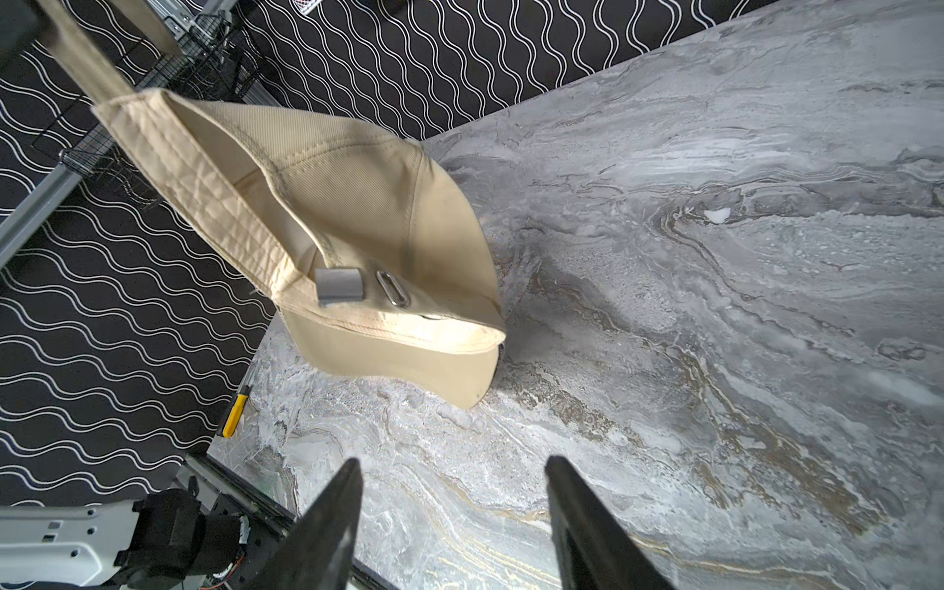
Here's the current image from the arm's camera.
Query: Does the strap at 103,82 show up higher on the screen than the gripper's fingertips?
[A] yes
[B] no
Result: A
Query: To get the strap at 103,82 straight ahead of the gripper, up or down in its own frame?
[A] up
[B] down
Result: A
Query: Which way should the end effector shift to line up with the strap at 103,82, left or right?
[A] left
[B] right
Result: A
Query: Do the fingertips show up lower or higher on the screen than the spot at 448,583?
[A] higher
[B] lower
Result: A
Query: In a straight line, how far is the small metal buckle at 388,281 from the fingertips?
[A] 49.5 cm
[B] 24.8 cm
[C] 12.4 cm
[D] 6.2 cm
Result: C
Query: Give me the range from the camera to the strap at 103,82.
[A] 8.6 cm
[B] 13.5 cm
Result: B
